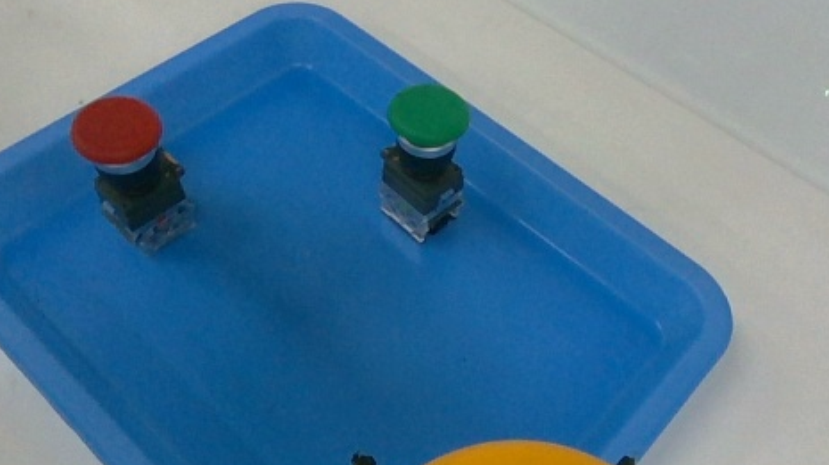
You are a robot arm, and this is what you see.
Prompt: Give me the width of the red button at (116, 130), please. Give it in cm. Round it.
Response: Roughly 4 cm.

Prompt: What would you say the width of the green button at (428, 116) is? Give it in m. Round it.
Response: Roughly 0.04 m.

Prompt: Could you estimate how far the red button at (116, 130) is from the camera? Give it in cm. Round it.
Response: Roughly 31 cm.

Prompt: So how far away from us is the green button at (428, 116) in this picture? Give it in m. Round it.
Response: Roughly 0.32 m.

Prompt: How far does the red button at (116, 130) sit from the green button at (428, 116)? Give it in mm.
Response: Roughly 137 mm.

